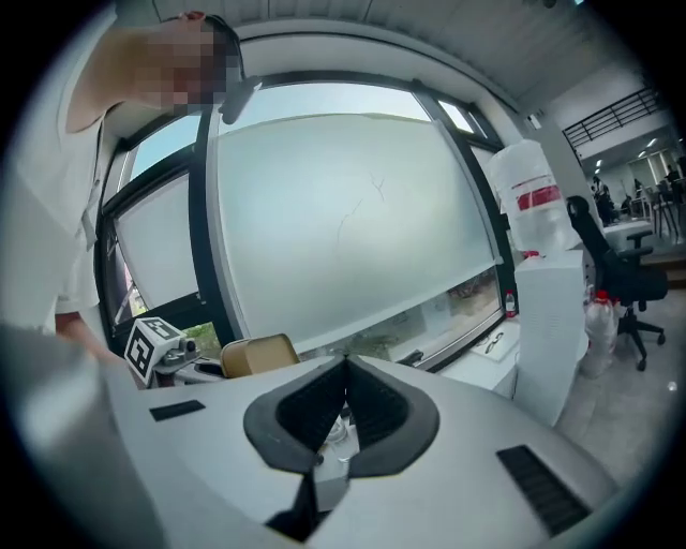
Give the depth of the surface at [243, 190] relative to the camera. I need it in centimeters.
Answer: The depth is 65.6 cm.
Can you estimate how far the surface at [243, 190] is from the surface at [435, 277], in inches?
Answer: Approximately 43.5 in.
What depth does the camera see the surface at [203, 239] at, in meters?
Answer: About 0.518 m.
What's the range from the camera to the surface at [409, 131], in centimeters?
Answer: Looks like 89.4 cm.
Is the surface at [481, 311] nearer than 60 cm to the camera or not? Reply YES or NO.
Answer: NO.
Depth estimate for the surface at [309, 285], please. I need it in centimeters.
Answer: 70.0 cm.
